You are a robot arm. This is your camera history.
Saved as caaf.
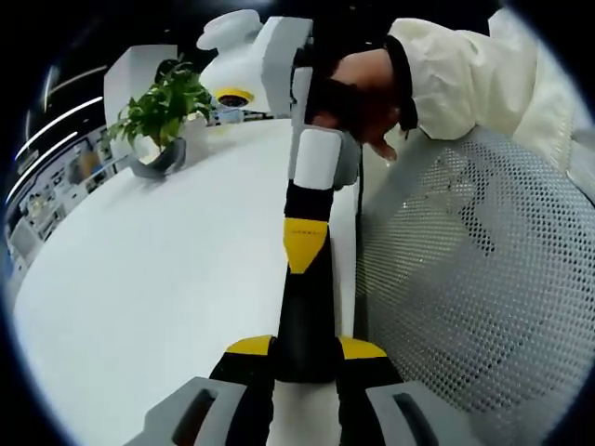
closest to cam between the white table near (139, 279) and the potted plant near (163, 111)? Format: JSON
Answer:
{"estimate": "white table"}
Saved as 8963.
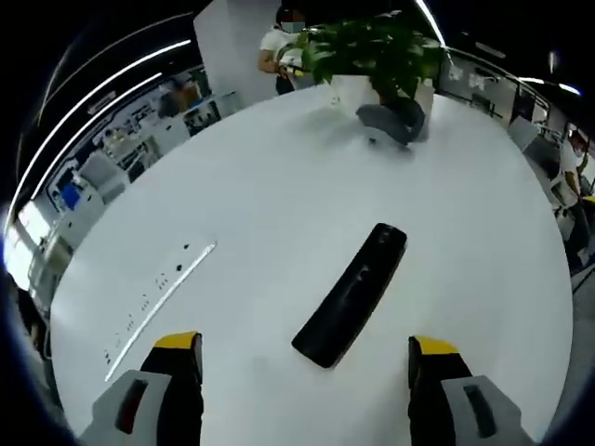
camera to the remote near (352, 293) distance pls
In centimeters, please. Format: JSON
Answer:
{"estimate_cm": 16.3}
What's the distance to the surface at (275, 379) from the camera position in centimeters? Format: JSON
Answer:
{"estimate_cm": 13.5}
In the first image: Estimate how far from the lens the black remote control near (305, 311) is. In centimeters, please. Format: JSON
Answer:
{"estimate_cm": 12.1}
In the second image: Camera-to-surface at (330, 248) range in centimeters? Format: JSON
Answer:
{"estimate_cm": 20.9}
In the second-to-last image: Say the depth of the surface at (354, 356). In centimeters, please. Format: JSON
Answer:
{"estimate_cm": 7.8}
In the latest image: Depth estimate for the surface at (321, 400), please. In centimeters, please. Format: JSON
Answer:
{"estimate_cm": 11.9}
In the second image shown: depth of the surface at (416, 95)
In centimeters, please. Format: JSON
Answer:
{"estimate_cm": 29.9}
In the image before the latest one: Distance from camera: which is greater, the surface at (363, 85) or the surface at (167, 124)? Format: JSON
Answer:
{"estimate": "surface at (167, 124)"}
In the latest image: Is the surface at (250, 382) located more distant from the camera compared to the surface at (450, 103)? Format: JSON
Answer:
{"estimate": false}
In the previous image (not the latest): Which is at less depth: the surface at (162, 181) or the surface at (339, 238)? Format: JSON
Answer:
{"estimate": "surface at (339, 238)"}
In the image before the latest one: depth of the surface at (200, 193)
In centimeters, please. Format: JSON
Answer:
{"estimate_cm": 30.1}
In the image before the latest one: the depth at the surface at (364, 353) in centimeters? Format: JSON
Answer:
{"estimate_cm": 7.9}
